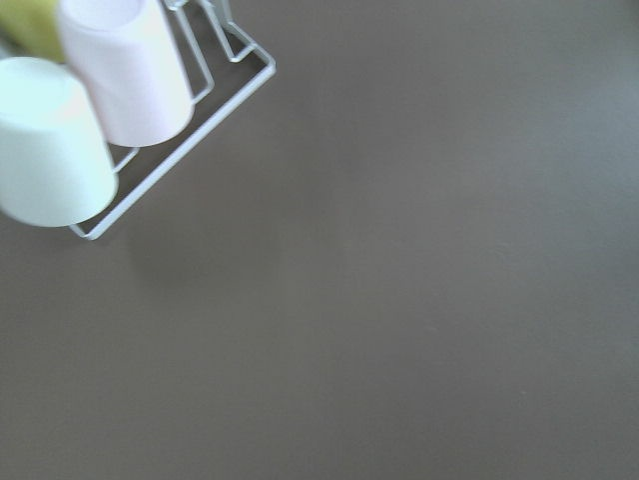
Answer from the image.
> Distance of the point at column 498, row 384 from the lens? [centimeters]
The point at column 498, row 384 sits about 33.3 cm away.
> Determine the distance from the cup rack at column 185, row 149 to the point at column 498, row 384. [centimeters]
That's roughly 28.2 cm.
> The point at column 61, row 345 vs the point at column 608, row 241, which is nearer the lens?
It looks like the point at column 61, row 345 is nearer.
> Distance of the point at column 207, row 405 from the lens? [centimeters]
31.4 cm, roughly.
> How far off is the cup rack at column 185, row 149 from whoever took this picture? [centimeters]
It's roughly 33.5 cm from the lens.
